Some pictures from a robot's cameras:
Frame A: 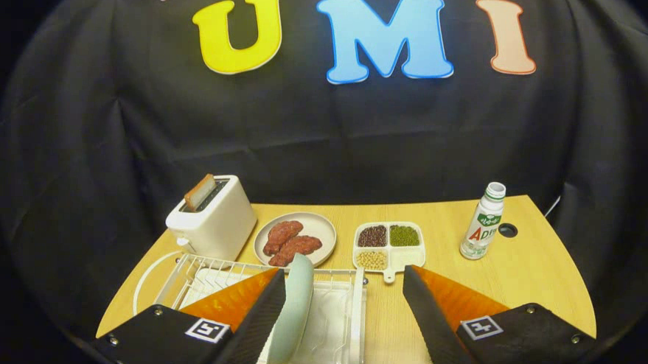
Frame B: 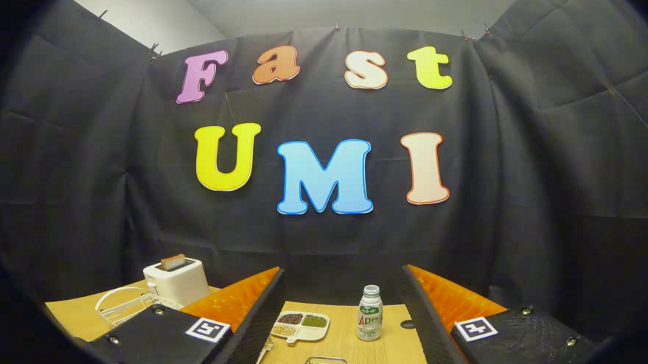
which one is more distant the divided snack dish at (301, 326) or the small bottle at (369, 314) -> divided snack dish
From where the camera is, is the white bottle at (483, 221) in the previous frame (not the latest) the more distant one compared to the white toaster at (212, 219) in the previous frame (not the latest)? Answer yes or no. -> no
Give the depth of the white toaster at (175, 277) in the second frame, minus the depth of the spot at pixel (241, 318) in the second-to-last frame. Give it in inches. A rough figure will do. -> 19
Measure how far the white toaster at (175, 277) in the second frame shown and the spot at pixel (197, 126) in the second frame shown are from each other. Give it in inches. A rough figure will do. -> 28
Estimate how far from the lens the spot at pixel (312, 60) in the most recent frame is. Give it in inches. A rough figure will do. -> 36
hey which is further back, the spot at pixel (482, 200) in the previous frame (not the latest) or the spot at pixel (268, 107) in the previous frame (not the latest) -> spot at pixel (268, 107) in the previous frame (not the latest)
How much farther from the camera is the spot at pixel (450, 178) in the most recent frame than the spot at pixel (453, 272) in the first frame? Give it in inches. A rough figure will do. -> 15
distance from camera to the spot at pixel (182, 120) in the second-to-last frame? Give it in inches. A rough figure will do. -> 27
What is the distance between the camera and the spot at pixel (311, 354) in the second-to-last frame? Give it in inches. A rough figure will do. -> 11
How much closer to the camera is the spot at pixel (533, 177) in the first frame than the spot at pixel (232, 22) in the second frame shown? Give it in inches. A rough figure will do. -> 49
